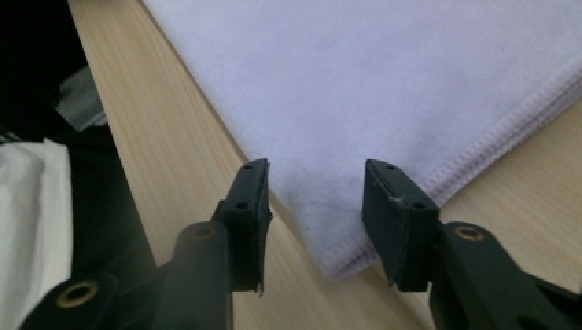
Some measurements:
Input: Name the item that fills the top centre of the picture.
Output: A pale lavender cloth
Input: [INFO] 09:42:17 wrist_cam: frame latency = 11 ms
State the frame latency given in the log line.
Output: 11 ms
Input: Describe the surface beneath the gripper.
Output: It is a light tabletop with a wood-grain look.
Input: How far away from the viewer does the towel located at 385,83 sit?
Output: ~6.6 inches
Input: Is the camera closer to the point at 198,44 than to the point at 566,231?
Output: no
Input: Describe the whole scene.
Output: A pale lavender cloth with a stitched edge lies on a light wood-grain table, with one corner between the two black fingers of a gripper. Past the table's edge on the left, the area is dark, with something white and fabric-like at the lower left.
